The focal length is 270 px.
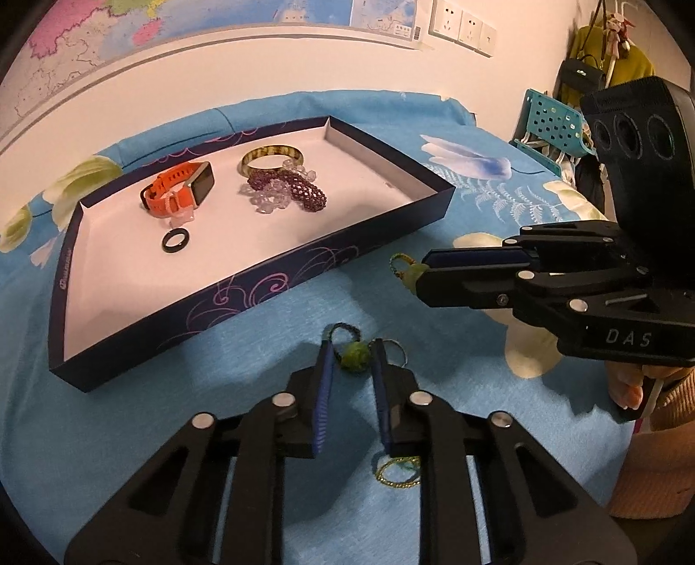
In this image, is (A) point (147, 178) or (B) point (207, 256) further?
(A) point (147, 178)

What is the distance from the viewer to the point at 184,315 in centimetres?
10.9

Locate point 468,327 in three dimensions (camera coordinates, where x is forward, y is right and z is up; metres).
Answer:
(0.148, 0.071, -0.028)

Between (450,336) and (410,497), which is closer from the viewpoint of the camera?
(410,497)

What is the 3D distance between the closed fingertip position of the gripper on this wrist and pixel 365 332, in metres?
0.014

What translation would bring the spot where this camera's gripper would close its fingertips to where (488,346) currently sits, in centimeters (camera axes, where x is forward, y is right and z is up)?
(1.0, 8.3, -0.5)

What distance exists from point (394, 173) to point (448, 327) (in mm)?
157

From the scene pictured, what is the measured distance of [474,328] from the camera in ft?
0.486

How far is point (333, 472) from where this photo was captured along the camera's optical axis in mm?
93

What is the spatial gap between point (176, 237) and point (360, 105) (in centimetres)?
34.0

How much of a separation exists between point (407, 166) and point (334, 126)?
0.387 ft

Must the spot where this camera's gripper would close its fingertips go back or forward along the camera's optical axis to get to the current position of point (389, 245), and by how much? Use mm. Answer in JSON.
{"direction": "forward", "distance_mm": 53}

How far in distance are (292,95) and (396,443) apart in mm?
392

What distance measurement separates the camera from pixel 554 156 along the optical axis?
662 mm

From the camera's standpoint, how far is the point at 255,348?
126mm

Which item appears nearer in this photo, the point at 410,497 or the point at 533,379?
the point at 410,497

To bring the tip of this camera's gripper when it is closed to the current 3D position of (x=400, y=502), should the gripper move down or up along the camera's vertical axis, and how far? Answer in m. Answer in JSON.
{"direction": "down", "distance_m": 0.062}

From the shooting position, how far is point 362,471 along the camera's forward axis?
0.309 ft

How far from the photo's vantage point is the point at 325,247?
0.143 meters

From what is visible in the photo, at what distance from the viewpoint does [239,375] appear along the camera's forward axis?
11.6 cm

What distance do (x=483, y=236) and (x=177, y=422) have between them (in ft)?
0.812

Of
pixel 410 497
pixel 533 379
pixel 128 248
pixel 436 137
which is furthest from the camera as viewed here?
pixel 436 137

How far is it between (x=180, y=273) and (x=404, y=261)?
137mm

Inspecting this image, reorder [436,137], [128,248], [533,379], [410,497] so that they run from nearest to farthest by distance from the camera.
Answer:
[410,497]
[533,379]
[128,248]
[436,137]

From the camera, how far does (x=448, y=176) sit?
0.880 feet

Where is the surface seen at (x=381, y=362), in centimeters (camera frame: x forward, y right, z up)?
(10.1, 1.3, -3.2)

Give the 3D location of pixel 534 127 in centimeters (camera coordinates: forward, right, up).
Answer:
(66.2, 65.9, 54.3)
